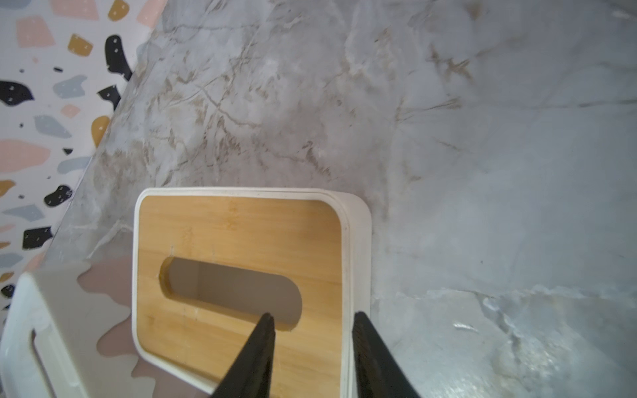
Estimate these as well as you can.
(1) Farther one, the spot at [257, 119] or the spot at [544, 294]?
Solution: The spot at [257, 119].
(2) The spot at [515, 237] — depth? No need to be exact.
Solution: 13 centimetres.
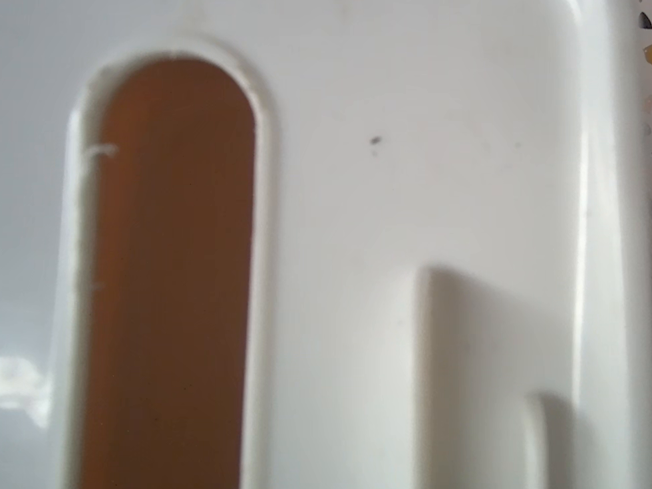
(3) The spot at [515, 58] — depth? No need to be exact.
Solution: 6 centimetres.
